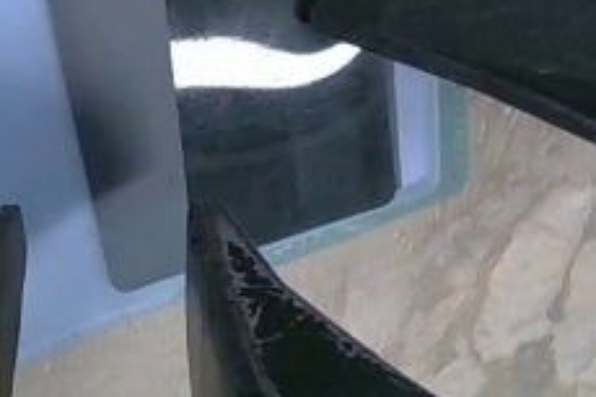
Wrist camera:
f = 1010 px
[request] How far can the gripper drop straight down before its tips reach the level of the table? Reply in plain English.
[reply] I'd estimate 2.5 centimetres.
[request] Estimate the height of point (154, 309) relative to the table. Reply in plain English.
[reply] Its height is 0.0 centimetres.
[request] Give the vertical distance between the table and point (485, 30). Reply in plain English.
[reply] It's 3.5 centimetres up.
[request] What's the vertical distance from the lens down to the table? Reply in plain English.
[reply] It's 15.1 centimetres up.
